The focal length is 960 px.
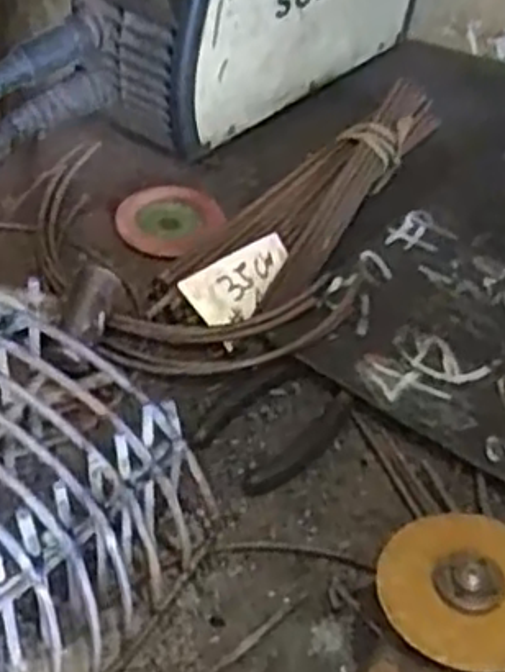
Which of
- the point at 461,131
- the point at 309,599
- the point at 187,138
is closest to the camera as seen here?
the point at 309,599

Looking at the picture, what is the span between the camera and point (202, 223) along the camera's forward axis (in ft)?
2.392

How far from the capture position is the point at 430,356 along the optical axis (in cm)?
63.4

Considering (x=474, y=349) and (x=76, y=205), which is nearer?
(x=474, y=349)

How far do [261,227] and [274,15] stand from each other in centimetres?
19.5

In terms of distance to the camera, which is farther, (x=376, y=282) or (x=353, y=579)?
(x=376, y=282)

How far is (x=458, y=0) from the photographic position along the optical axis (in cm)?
100.4

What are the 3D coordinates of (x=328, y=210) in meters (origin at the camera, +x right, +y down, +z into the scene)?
(0.058, -0.097, 0.732)

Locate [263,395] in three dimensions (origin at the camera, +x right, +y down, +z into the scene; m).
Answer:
(0.006, 0.037, 0.620)

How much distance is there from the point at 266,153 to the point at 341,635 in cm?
46.5

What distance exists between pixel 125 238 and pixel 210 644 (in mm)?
330

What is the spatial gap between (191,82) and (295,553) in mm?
370

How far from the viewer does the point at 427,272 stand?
70.1cm

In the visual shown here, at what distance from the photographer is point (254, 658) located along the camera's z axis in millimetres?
496

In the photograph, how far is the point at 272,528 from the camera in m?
0.553

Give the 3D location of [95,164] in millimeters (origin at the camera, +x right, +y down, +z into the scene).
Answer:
(-131, -144, 785)

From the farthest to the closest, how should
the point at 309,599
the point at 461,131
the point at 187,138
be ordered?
1. the point at 461,131
2. the point at 187,138
3. the point at 309,599

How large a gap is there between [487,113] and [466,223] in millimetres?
212

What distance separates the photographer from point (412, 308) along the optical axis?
66.6 cm

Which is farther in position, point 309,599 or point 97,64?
point 97,64

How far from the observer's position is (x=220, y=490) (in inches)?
22.45

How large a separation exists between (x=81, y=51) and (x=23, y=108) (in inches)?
2.64

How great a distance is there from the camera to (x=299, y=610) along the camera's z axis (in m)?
0.520
